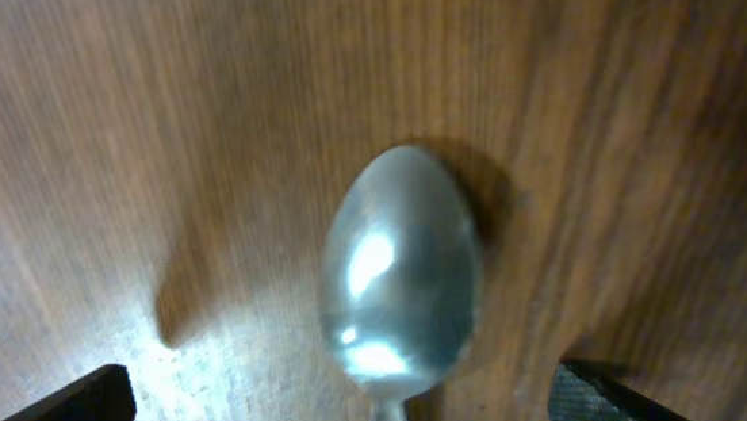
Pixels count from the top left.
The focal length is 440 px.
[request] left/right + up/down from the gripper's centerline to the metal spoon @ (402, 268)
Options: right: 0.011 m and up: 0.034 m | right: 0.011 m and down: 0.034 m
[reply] right: 0.011 m and up: 0.034 m
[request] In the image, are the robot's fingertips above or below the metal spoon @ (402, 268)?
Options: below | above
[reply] below
